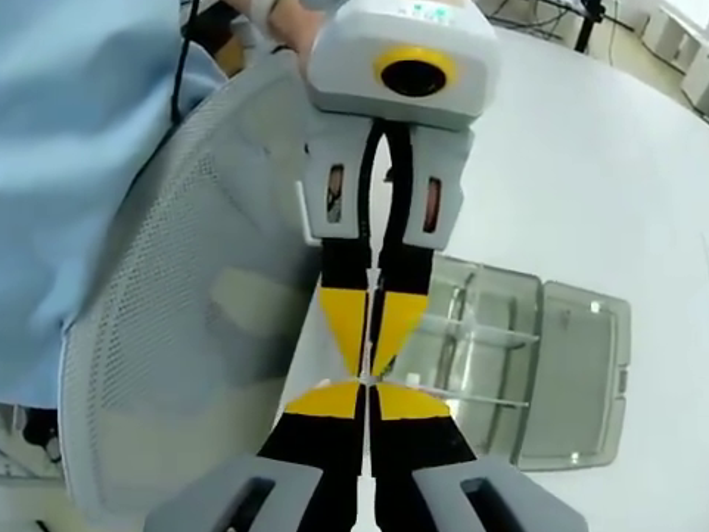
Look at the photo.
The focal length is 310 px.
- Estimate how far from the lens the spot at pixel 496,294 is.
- about 27.2 centimeters
